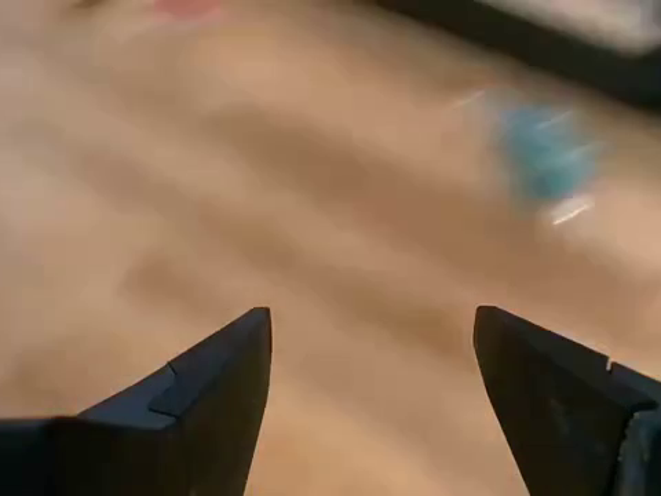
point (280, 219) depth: 229 mm
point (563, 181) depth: 202 mm
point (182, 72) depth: 245 mm
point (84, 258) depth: 250 mm
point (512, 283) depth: 205 mm
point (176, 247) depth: 239 mm
